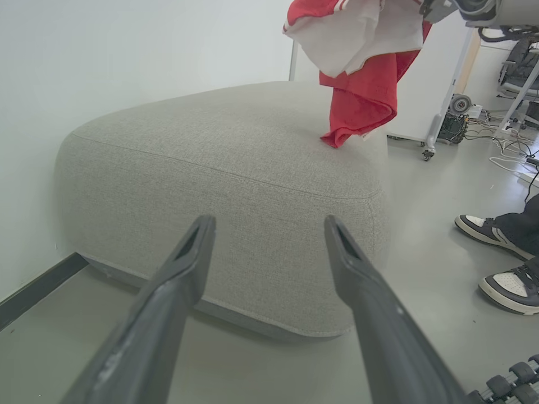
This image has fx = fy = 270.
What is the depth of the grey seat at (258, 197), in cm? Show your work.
Physical size ≈ 50.5 cm
Edge pixels: (75, 130), (388, 246)
Size in pixels = sqrt((388 - 75)^2 + (246 - 130)^2) = 334 px
Distance from the camera = focal length * physical size / size in pixels = 270 * 50.5 / 334 = 40.8 cm
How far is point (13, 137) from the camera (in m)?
0.404
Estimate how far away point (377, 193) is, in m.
0.360
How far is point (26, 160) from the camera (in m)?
0.430
